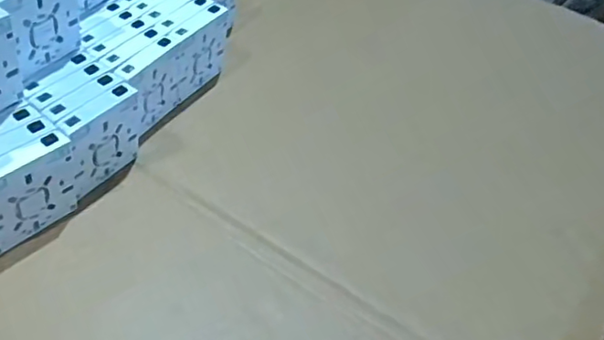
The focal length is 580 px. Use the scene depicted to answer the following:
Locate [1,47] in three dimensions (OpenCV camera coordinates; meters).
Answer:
(-0.241, -0.099, 0.425)

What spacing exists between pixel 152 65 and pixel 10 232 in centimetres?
21.0

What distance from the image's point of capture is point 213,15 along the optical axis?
627 millimetres

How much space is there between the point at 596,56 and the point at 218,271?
630 millimetres

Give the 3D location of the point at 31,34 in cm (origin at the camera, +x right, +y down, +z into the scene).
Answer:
(-24.1, -12.1, 47.7)

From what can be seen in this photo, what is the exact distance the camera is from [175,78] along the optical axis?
60.9 centimetres

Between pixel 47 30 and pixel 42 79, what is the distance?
0.04 metres

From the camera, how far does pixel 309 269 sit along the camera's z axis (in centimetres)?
52.7

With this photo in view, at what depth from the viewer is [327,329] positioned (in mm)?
487

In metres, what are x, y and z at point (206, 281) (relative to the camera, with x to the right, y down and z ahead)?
(-0.084, 0.095, 0.497)

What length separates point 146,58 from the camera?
554 mm

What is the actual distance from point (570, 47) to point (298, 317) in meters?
0.60

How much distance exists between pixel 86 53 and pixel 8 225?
0.611ft

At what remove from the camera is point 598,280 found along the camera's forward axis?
60.8 centimetres

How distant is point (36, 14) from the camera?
0.47 meters

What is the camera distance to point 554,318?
541 millimetres

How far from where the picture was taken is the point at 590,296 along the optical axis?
585mm

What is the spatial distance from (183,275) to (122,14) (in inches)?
11.47
